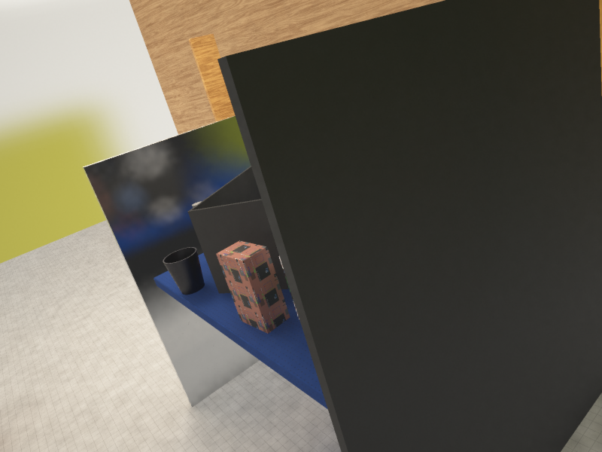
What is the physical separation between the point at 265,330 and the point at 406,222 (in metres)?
0.366

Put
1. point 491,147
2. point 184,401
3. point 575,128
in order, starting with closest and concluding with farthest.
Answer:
point 491,147 → point 575,128 → point 184,401

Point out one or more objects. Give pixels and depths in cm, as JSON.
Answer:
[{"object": "box", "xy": [253, 285], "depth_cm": 81.8}, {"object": "cup", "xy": [185, 270], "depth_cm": 108.3}]

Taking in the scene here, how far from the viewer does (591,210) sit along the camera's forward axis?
1.062 meters

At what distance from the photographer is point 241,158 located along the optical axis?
1.684 m

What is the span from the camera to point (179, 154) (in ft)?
5.048

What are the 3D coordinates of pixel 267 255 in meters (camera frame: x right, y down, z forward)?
(-0.064, 0.057, 0.832)

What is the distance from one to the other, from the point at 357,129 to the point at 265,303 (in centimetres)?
40.6

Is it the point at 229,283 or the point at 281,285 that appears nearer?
the point at 229,283

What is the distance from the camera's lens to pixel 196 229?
39.86 inches

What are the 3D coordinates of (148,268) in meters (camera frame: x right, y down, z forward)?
(-0.532, 0.148, 1.526)

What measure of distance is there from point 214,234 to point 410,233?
0.495 meters

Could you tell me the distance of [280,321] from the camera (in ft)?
2.851

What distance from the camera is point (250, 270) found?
2.659ft

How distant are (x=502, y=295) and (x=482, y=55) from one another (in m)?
0.451

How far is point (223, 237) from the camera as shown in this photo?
0.997 meters

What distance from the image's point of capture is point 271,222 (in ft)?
1.749

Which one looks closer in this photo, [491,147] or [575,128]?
[491,147]
